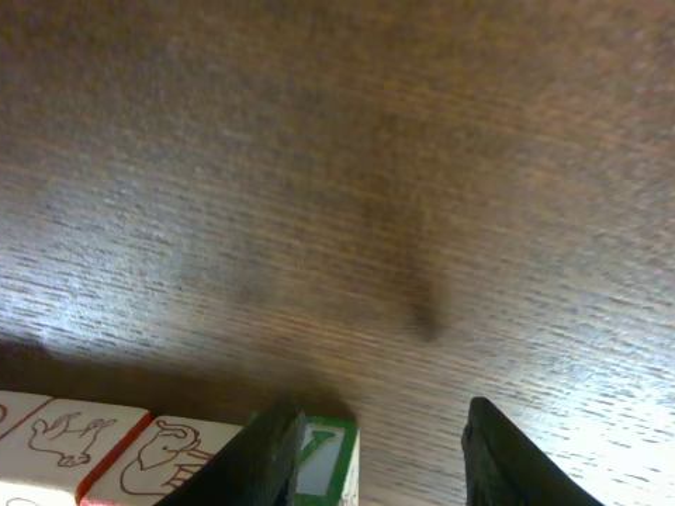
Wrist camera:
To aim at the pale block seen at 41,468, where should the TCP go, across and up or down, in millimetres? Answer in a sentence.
The gripper is lined up with the pale block seen at 41,468 once it moves 80 millimetres to the left and 20 millimetres down.
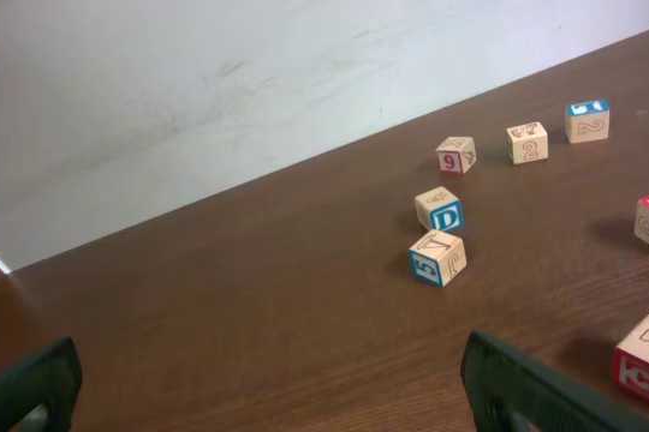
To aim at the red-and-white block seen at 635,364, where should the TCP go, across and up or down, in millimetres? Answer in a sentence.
The gripper is lined up with the red-and-white block seen at 635,364 once it moves 182 millimetres to the right and 80 millimetres down.
